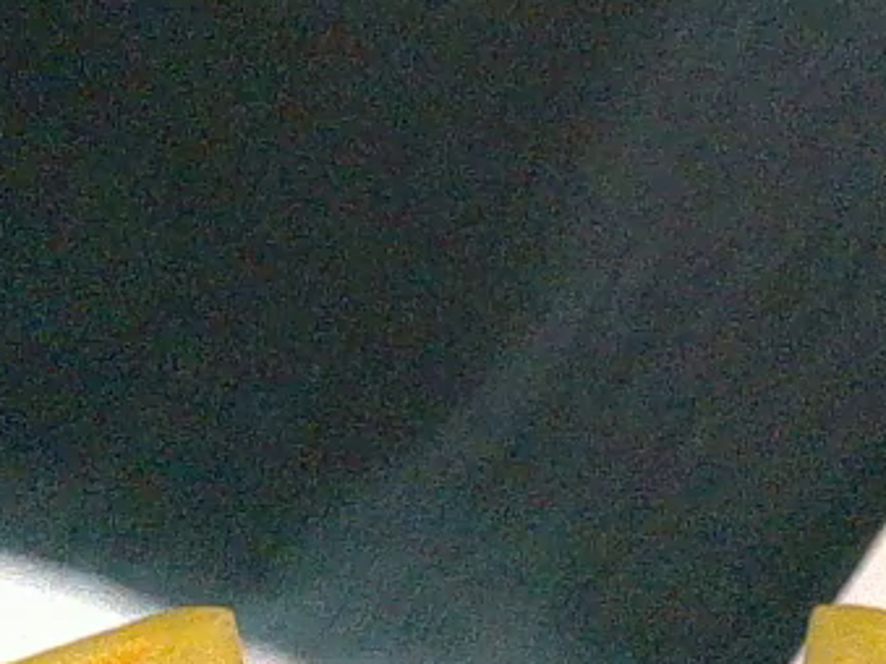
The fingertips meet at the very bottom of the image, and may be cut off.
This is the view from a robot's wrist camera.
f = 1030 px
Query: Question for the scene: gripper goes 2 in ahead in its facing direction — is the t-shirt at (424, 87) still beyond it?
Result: Yes
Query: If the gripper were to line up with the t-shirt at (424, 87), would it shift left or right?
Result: left
